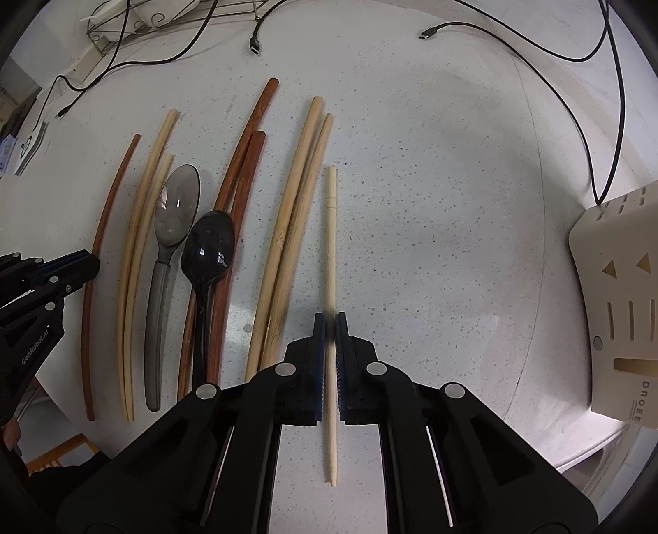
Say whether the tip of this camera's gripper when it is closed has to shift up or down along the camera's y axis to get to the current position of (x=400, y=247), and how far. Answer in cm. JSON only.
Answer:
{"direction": "up", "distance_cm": 4.4}

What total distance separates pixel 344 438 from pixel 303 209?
0.447 ft

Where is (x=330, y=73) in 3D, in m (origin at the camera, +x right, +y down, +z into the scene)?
(0.003, -0.143, 0.154)

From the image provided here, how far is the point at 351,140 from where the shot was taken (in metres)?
0.146

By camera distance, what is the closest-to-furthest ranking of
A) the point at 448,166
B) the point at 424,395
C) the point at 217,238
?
the point at 424,395 < the point at 217,238 < the point at 448,166

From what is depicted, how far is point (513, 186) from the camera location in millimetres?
144

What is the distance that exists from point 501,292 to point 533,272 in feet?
0.120

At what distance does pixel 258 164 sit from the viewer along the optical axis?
14.4 cm

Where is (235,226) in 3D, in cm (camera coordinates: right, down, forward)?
(-5.1, -1.9, 13.4)

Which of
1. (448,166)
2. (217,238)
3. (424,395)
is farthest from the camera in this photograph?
(448,166)

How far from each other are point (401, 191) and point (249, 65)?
0.164 meters

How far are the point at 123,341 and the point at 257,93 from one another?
20.2cm

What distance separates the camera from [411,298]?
13.5 cm

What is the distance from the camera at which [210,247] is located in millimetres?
122

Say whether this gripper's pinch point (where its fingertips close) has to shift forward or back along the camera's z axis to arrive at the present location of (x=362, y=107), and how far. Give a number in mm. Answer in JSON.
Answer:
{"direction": "forward", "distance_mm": 20}

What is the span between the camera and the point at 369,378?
0.075 meters

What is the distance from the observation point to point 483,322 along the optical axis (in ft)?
0.436

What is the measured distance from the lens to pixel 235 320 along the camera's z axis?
5.20 inches

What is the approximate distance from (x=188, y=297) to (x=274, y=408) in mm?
100

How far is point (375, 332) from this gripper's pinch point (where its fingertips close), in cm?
2.5

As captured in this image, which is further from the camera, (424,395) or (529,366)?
(529,366)

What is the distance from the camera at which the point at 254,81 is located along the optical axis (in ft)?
0.503

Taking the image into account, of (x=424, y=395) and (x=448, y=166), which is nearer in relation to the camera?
(x=424, y=395)

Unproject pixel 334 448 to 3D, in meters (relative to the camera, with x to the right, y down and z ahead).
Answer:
(0.004, 0.113, 0.122)

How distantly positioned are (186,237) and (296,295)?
7.3 centimetres

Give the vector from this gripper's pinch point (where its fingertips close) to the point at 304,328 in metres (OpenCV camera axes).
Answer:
(-0.013, 0.000, 0.003)

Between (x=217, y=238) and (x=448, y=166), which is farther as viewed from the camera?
(x=448, y=166)
